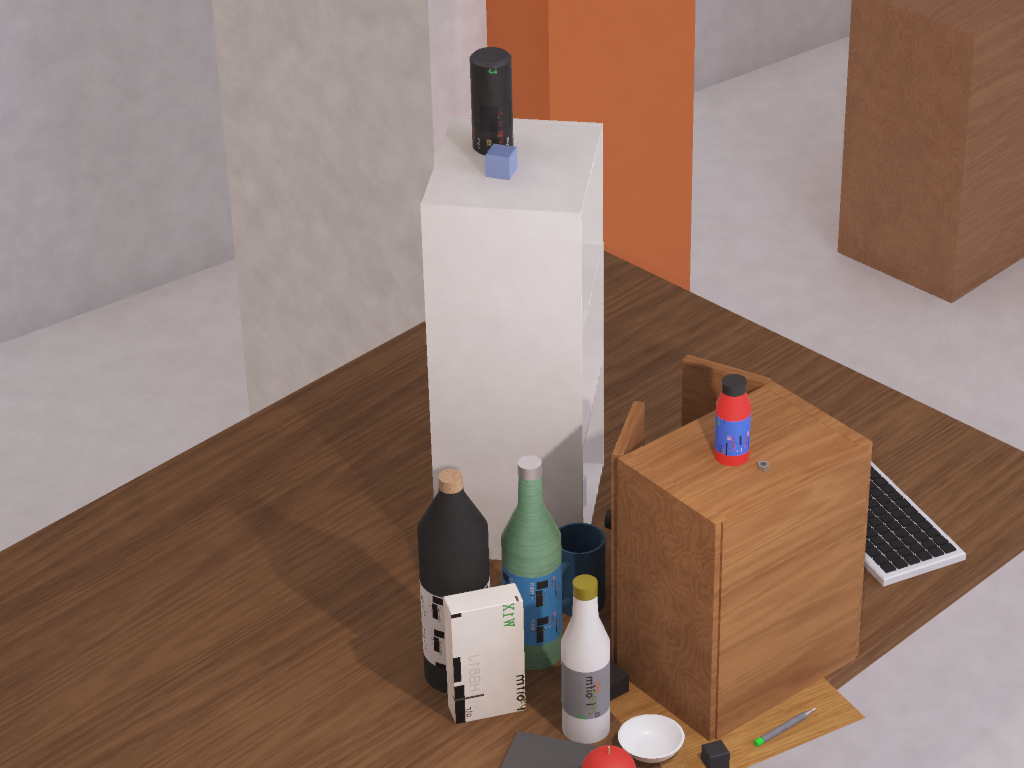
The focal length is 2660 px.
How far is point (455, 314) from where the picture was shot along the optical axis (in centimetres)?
340.9

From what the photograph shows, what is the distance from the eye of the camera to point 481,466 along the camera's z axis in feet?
11.61

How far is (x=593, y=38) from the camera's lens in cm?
450.2

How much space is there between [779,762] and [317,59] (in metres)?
1.47

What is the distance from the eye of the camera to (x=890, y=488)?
3710 millimetres

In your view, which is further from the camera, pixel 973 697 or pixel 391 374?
pixel 973 697

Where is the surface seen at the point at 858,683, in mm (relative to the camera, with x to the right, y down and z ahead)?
(622, 537, 4773)

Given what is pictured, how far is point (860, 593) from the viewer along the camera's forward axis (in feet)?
11.08

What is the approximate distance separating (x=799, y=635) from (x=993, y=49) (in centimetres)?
251.4

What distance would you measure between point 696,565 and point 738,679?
186 millimetres

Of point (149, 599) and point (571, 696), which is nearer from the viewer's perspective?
point (571, 696)

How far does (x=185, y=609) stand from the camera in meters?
3.54

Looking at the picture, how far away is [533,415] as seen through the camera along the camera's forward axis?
347.9 centimetres

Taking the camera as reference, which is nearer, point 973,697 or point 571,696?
point 571,696

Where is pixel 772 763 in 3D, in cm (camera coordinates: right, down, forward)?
(45.1, 65.6, 460.2)

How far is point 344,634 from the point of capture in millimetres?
3494

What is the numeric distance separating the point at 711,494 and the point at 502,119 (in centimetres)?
57.8
